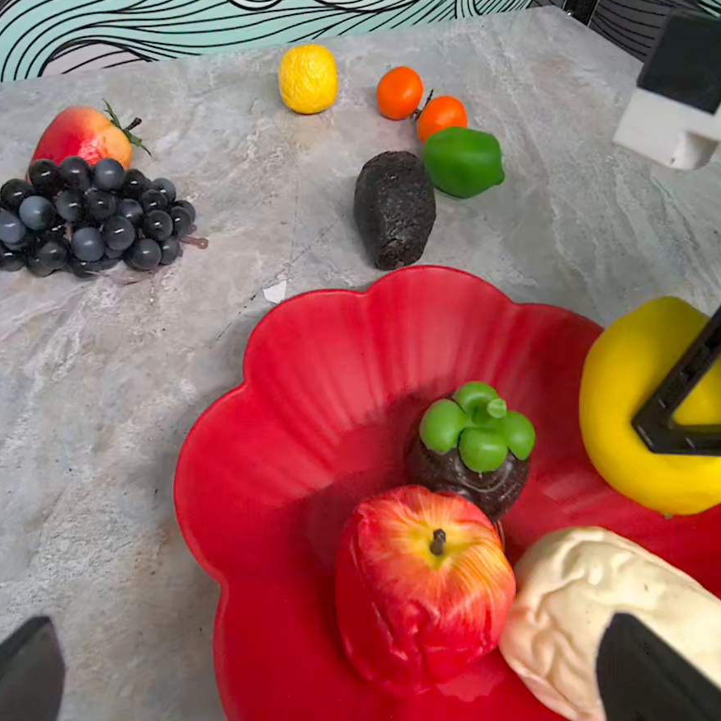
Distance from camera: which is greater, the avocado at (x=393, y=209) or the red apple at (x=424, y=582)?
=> The avocado is further.
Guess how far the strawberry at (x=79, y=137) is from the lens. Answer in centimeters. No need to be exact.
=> Approximately 38 cm.
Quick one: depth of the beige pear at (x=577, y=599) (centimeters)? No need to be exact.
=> Roughly 21 cm from the viewpoint.
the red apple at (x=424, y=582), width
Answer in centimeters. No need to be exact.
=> About 7 cm, judging by the image.
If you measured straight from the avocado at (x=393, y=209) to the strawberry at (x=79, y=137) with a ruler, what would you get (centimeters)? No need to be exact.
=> It comes to 22 cm.
